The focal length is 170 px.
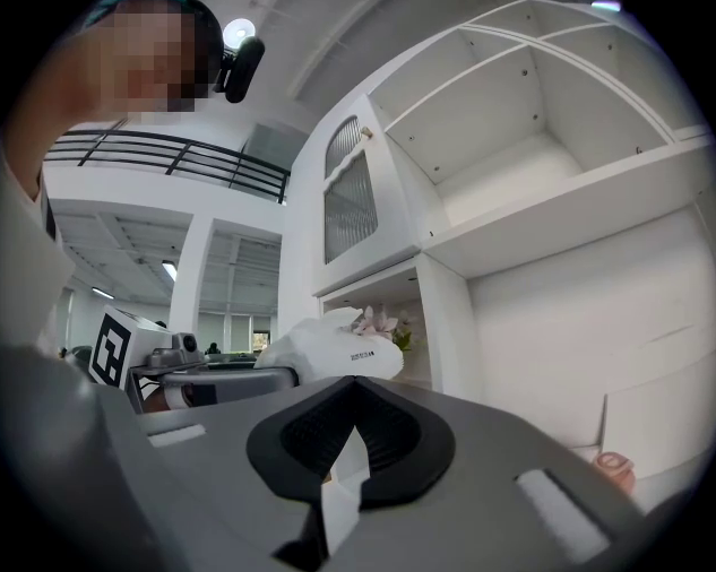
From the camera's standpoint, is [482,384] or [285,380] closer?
[285,380]

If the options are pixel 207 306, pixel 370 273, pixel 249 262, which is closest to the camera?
pixel 370 273

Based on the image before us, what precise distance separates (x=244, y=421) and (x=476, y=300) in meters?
0.448

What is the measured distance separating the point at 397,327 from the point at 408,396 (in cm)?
28.4

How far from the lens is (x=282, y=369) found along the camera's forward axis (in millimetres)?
121

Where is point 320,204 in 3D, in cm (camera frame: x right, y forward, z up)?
(-11.1, 47.6, 24.5)

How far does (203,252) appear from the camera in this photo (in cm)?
124.6

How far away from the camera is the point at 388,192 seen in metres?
0.269

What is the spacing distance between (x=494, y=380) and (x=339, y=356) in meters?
0.386

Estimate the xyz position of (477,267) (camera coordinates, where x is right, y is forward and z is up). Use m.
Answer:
(0.236, 0.297, 0.037)

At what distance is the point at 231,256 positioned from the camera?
2.212m

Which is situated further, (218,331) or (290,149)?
(218,331)

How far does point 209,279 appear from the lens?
8.868 feet

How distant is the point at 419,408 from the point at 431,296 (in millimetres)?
169

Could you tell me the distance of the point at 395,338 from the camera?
0.339 metres

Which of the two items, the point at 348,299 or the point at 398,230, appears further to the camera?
the point at 348,299

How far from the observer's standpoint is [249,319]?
14.972ft

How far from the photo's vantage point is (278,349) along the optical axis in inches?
5.35

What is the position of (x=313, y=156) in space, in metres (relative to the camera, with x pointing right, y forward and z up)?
(-0.442, 1.458, 1.307)

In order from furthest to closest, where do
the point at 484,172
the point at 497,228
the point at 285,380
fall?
the point at 484,172, the point at 497,228, the point at 285,380

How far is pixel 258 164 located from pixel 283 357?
2974 mm

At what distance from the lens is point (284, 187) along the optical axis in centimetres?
218.9

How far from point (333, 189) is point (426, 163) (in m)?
0.273
